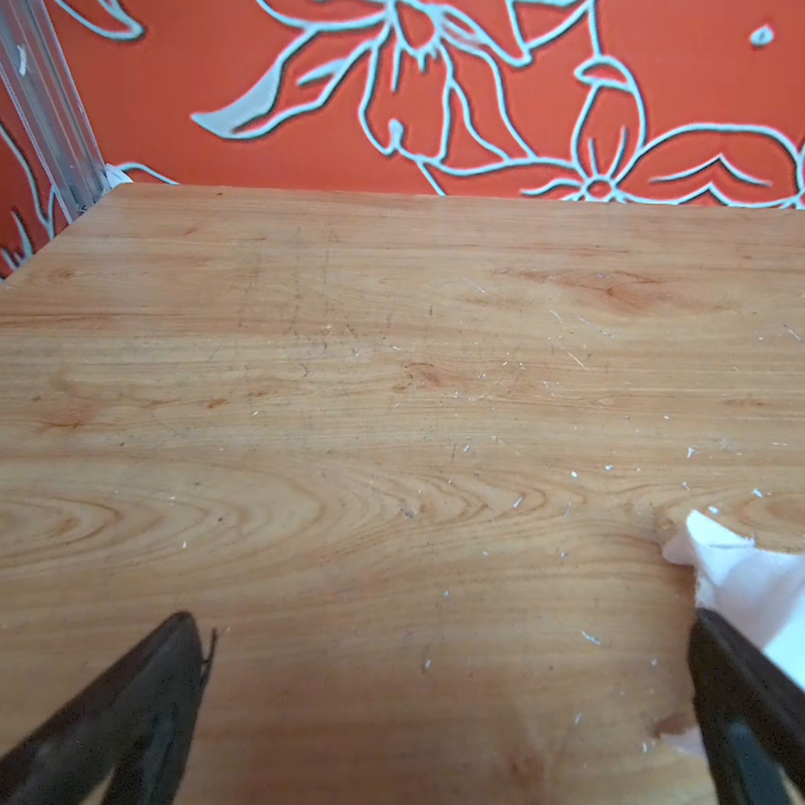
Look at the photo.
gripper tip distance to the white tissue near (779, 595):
134 mm
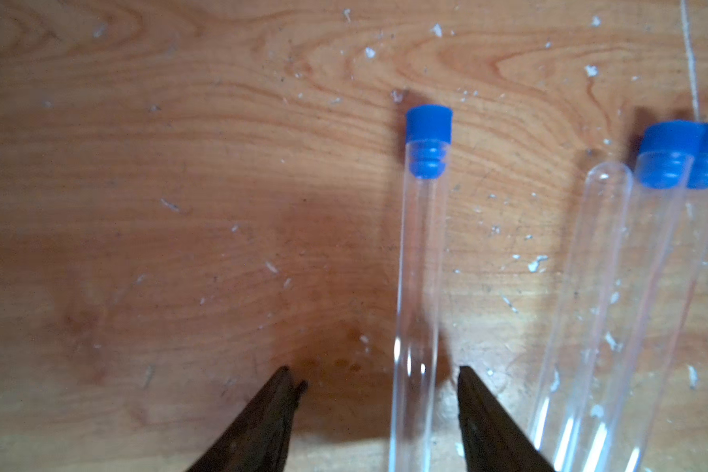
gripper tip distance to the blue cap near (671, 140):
135 mm
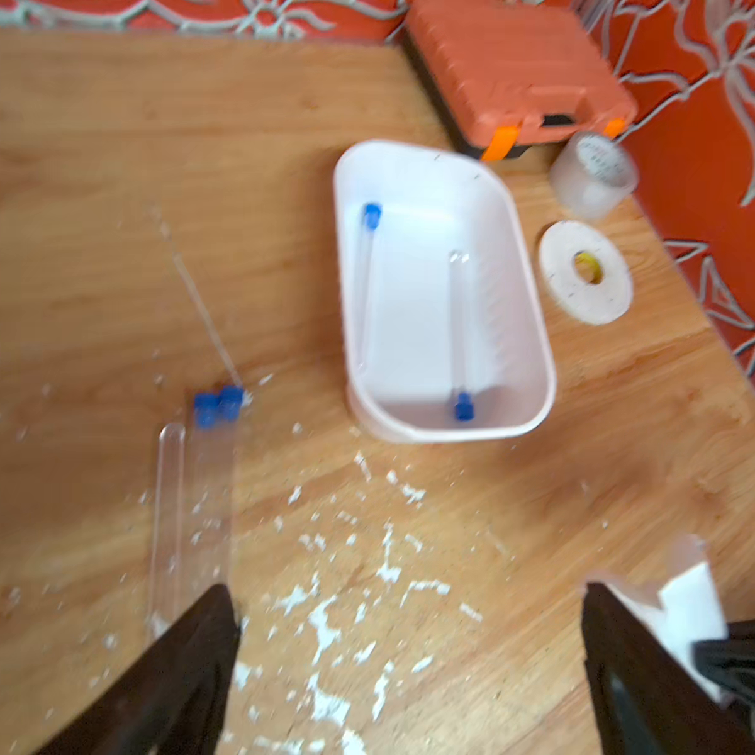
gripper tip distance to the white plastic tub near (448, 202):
389 mm
